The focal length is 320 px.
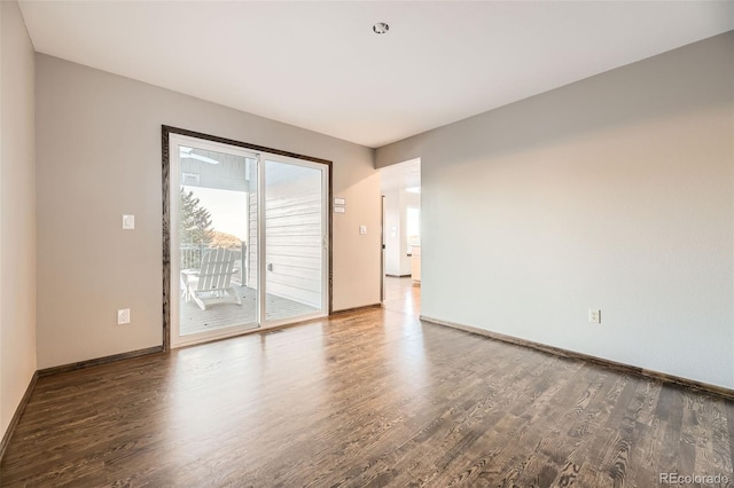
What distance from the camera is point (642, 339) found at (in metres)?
2.59

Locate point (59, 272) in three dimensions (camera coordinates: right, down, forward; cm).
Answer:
(-247, 23, 257)

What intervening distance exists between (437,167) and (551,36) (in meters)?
1.99

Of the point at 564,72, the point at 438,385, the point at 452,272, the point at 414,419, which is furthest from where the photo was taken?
the point at 452,272

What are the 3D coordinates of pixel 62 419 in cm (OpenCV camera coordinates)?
(-181, 105, 191)

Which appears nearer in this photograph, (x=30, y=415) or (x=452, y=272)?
(x=30, y=415)

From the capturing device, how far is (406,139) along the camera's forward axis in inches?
180

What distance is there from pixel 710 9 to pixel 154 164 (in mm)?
4365

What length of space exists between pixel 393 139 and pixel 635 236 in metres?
3.05

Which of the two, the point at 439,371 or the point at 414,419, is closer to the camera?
the point at 414,419

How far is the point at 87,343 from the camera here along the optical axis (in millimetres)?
2701

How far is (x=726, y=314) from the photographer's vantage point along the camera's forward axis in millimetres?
2242

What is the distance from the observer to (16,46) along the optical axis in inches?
76.2

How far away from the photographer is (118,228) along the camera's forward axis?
2.85 m

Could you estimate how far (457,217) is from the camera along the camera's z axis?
395cm

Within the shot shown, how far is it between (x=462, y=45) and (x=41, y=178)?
340 centimetres

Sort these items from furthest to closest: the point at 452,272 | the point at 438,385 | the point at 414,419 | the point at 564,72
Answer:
the point at 452,272, the point at 564,72, the point at 438,385, the point at 414,419

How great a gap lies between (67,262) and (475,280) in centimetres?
390

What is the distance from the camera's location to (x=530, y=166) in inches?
129

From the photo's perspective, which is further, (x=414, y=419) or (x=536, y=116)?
(x=536, y=116)

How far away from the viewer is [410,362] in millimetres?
2805

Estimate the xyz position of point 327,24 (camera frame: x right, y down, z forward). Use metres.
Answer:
(-0.27, -1.48, 2.16)

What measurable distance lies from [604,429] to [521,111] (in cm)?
289
